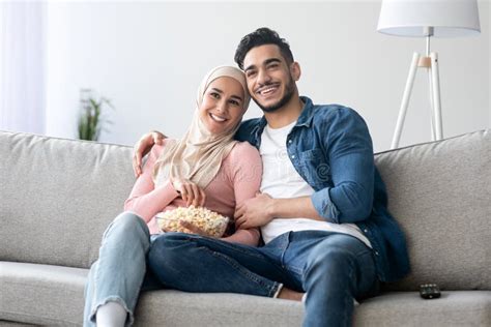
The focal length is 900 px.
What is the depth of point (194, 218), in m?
2.693
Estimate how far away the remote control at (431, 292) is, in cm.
238.3
